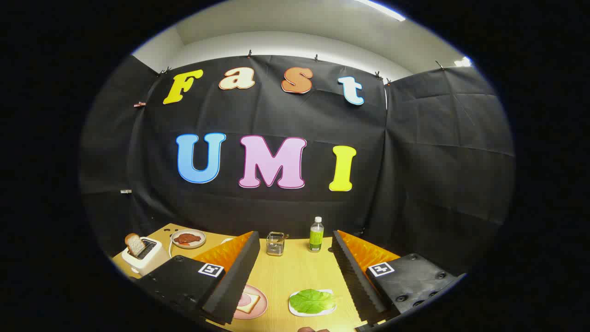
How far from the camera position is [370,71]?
1.073 metres

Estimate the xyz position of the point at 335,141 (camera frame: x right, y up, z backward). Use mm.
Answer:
(226, 213, -889)

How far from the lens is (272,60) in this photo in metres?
0.783

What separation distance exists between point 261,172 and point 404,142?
3.199ft

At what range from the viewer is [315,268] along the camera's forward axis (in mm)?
504

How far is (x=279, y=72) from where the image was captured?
31.58 inches

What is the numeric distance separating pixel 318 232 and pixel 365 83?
127.3cm

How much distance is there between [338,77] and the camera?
35.45 inches

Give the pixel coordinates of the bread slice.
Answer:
[134,244]

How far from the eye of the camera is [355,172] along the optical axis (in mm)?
929

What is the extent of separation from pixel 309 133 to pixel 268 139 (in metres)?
0.239

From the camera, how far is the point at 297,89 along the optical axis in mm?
836

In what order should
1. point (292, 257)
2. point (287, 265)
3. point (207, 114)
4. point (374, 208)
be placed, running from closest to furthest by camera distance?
point (287, 265), point (292, 257), point (207, 114), point (374, 208)

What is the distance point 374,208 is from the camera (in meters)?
0.969

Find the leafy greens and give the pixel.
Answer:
(311, 300)

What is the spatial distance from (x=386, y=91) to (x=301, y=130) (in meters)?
0.961

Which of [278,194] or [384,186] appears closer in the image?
[278,194]

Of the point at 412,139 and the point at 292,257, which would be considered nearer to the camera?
the point at 292,257

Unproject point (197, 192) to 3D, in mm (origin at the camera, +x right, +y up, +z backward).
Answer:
(-592, -134, -741)
